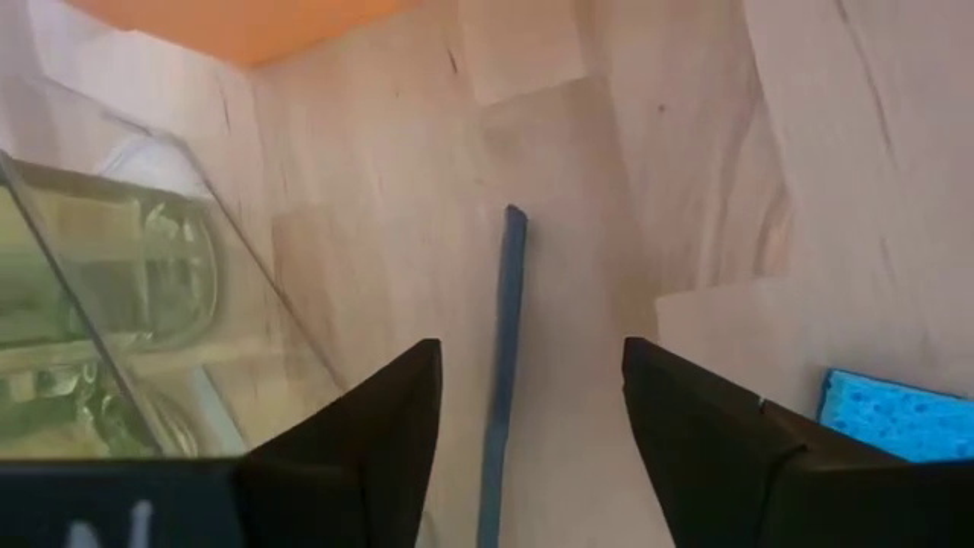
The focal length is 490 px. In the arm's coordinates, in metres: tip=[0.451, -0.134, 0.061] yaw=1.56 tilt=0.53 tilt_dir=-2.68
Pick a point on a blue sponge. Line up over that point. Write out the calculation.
Blue sponge: at (910, 420)
Where the gripper would land: (568, 355)
Offset right in the image: about 0.093 m
Offset up in the image: about -0.017 m
Image right, in the arm's axes = (cos(yaw), sin(yaw)) = (cos(1.56), sin(1.56)) = (0.011, 1.000)
Image up, in the arm's axes = (-sin(yaw), cos(yaw)) = (-1.000, 0.011)
Move = offset right * image right + offset up * image up = 0.093 * (0.011, 1.000) + (-0.017) * (-1.000, 0.011) = (0.018, 0.093) m
Target = tip + move = (0.451, -0.134) + (0.018, 0.093) = (0.469, -0.041) m
Distance to move = sqrt(0.018^2 + 0.093^2) = 0.095 m
Already lined up (within 0.02 m)? 0.095 >= 0.02, so no
